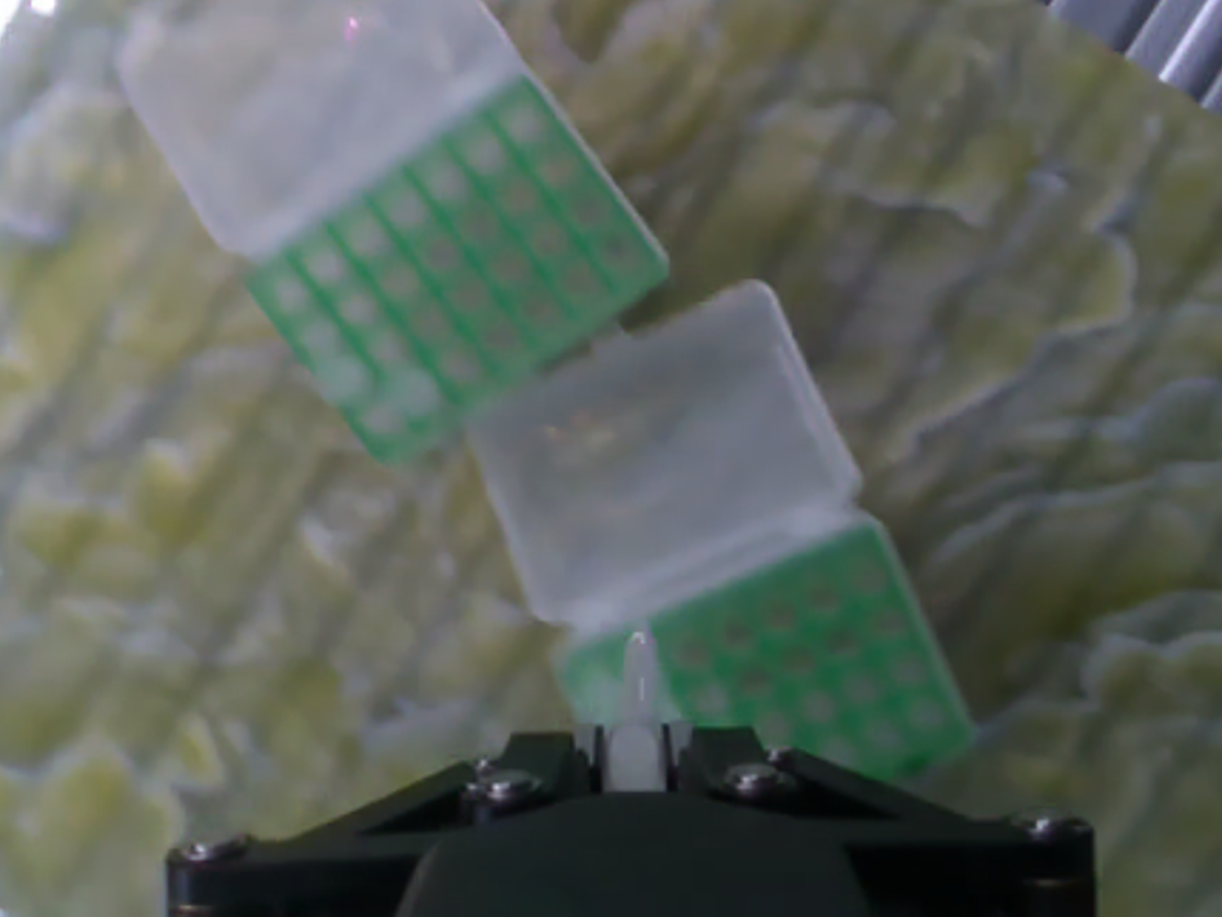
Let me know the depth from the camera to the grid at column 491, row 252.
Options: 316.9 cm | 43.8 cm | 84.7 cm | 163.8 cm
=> 43.8 cm
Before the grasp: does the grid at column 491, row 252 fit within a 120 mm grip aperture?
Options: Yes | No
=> Yes
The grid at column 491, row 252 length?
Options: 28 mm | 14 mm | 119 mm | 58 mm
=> 119 mm
